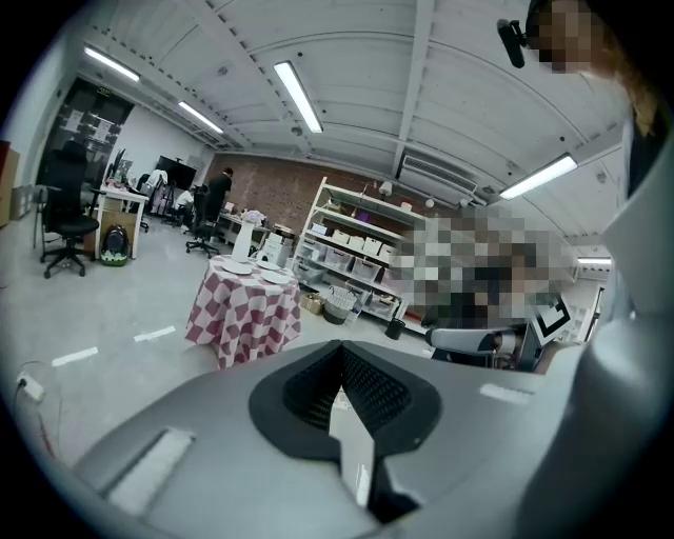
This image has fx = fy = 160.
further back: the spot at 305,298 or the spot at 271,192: spot at 271,192
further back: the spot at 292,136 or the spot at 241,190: spot at 241,190
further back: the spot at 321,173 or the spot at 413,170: spot at 321,173
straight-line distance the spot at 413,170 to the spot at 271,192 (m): 3.1
